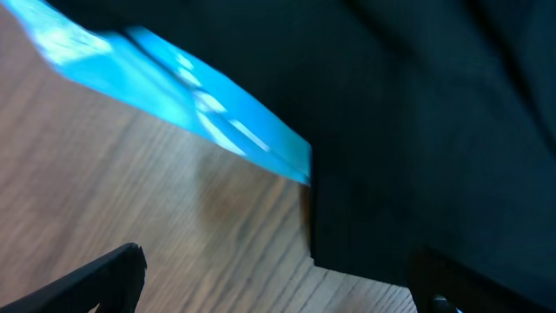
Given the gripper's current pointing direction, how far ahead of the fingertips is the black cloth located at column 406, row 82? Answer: 3.7 in
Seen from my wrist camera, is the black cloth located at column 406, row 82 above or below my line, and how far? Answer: up: 1.7 in
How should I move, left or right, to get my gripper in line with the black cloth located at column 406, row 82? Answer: right
